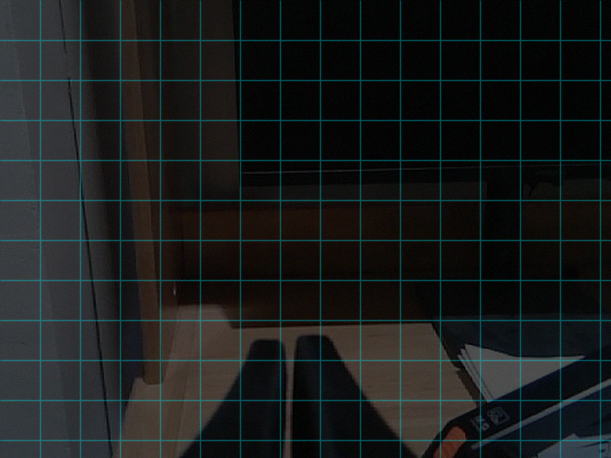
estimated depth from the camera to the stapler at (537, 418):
41 cm
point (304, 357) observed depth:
11 cm
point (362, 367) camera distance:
58 cm
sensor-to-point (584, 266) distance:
78 cm
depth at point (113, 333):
65 cm
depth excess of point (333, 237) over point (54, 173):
23 cm
